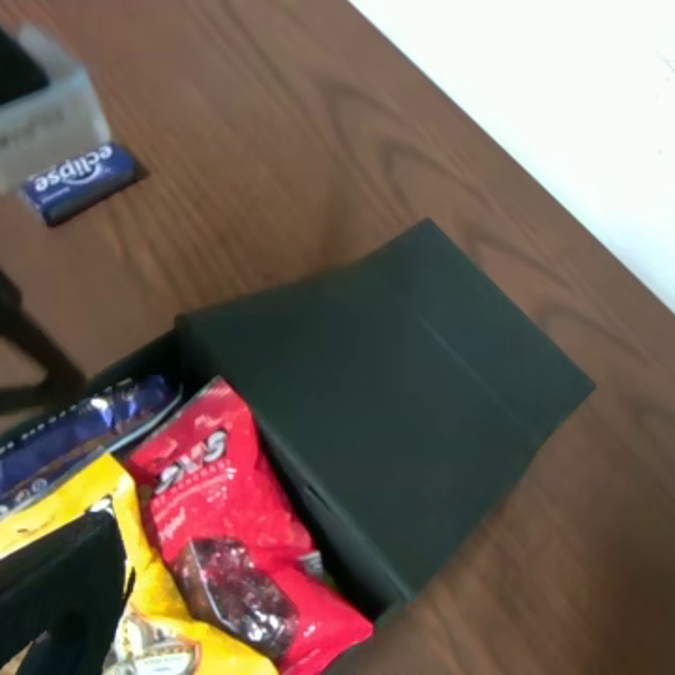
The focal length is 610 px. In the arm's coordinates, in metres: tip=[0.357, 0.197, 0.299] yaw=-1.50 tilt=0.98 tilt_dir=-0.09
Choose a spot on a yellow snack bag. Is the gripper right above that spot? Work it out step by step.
Yellow snack bag: pixel (164, 644)
Going straight down, the gripper lands at: (298, 647)
Error right in the picture ≈ -0.061 m
Error up in the picture ≈ 0.000 m
Picture right, in the arm's axes = (cos(yaw), sin(yaw)) = (cos(-1.50), sin(-1.50)) = (0.071, -0.997)
Picture up, in the arm's axes = (-sin(yaw), cos(yaw)) = (0.997, 0.071)
Move = error right * picture right + error up * picture up = -0.061 * (0.071, -0.997) + 0.000 * (0.997, 0.071) = (-0.004, 0.061) m
New position = tip + move = (0.357, 0.197) + (-0.004, 0.061) = (0.353, 0.258) m
Length of the move = sqrt((-0.004)^2 + 0.061^2) = 0.061 m
Lined up (within 0.02 m)? 0.061 >= 0.02, so no
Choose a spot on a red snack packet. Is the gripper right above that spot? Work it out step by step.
Red snack packet: pixel (225, 531)
Going straight down, the gripper lands at: (298, 647)
Error right in the picture ≈ -0.041 m
Error up in the picture ≈ 0.053 m
Picture right, in the arm's axes = (cos(yaw), sin(yaw)) = (cos(-1.50), sin(-1.50)) = (0.071, -0.997)
Picture up, in the arm's axes = (-sin(yaw), cos(yaw)) = (0.997, 0.071)
Move = error right * picture right + error up * picture up = -0.041 * (0.071, -0.997) + 0.053 * (0.997, 0.071) = (0.050, 0.045) m
New position = tip + move = (0.357, 0.197) + (0.050, 0.045) = (0.407, 0.242) m
Length of the move = sqrt(0.050^2 + 0.045^2) = 0.067 m
Lined up (within 0.02 m)? 0.067 >= 0.02, so no
